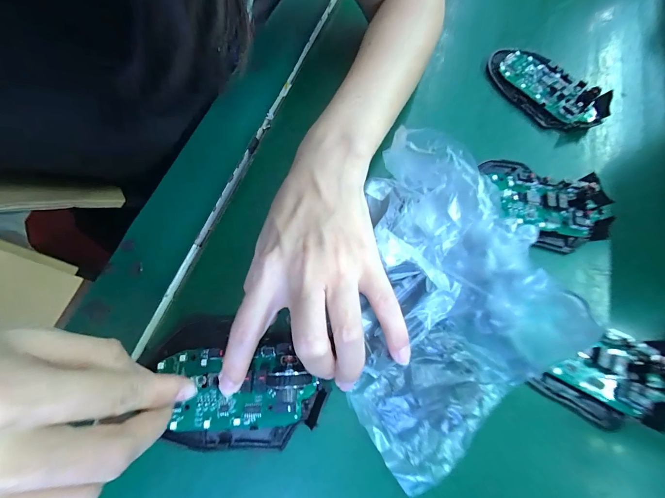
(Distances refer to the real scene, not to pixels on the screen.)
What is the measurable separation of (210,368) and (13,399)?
3.71 inches

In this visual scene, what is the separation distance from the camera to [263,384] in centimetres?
18.3

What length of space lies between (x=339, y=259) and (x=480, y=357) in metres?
0.107

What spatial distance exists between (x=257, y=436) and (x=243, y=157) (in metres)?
0.205

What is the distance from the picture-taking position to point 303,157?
0.612 feet

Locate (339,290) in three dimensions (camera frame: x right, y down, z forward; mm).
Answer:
(3, 22, 155)

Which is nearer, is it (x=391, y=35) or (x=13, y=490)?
(x=13, y=490)

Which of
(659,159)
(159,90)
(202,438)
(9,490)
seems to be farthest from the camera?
(659,159)

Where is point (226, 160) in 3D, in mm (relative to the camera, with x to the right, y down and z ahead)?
(-88, -74, 248)

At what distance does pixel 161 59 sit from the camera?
248 millimetres

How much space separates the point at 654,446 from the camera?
9.26 inches

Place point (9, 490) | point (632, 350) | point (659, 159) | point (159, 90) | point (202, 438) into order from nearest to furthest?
1. point (9, 490)
2. point (202, 438)
3. point (632, 350)
4. point (159, 90)
5. point (659, 159)

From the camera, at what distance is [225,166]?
24.5cm

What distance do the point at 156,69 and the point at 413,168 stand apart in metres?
0.227

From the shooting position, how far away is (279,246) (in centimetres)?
16.4

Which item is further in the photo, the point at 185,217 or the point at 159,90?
the point at 159,90

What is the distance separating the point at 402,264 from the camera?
18.2 centimetres

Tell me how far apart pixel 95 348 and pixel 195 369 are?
0.190 ft

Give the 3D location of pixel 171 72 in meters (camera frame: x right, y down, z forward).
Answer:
(-0.138, -0.151, 0.255)

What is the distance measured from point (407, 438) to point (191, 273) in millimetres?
179

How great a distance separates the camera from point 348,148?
0.183 meters

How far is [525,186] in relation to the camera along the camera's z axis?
0.785 feet
